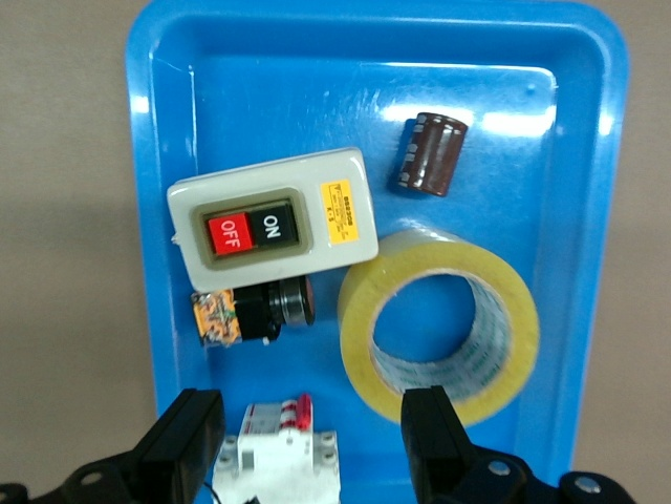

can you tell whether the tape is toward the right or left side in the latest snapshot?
right
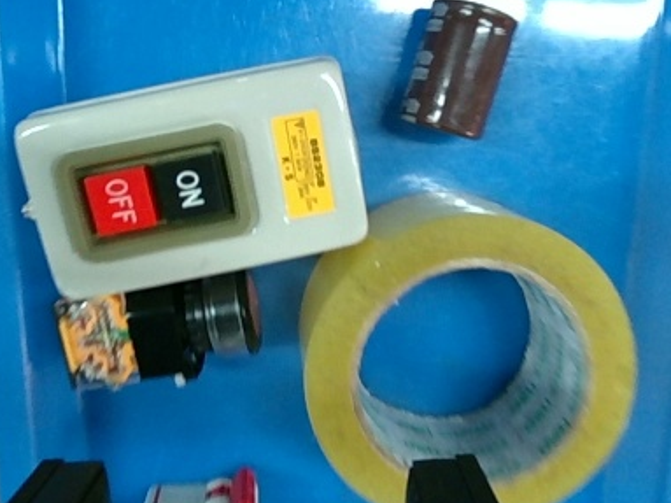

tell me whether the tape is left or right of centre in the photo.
right
